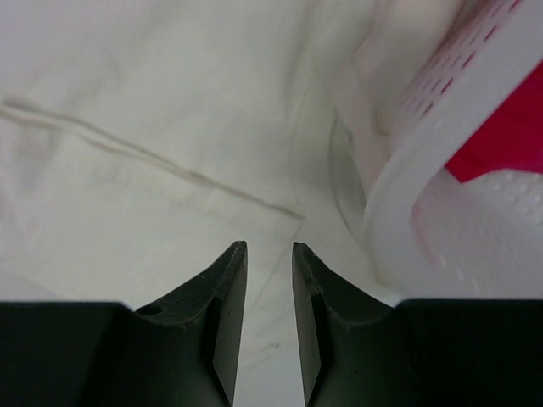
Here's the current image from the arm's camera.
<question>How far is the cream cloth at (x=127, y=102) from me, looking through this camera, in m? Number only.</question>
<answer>0.176</answer>
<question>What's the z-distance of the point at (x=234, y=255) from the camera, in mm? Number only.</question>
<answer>122</answer>
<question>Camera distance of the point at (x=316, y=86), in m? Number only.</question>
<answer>0.178</answer>
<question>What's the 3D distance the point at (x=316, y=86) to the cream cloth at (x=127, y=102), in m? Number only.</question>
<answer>0.100</answer>
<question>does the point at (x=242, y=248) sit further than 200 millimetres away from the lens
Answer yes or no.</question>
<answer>No.</answer>
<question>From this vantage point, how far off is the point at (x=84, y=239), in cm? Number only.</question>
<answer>21.6</answer>
